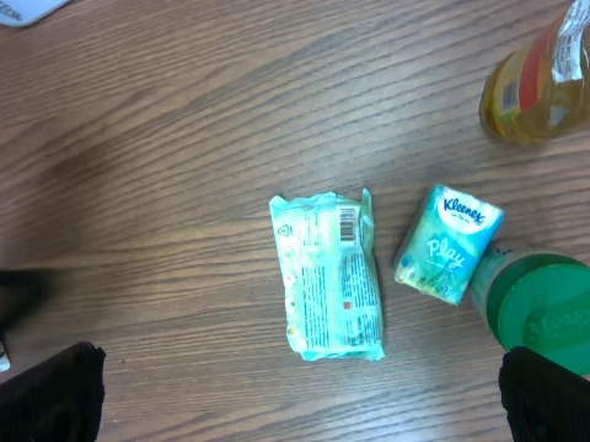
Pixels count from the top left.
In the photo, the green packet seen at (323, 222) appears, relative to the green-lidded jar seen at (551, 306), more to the left.
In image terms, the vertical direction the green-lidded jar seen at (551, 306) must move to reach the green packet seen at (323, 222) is up.
